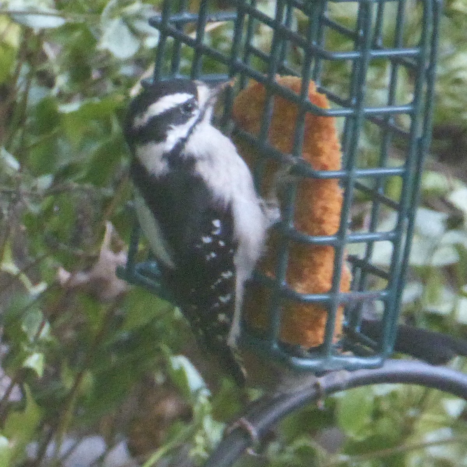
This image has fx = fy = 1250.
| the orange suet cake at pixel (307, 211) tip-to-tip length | 12.0 cm |
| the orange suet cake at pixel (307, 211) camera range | 55.3 cm |
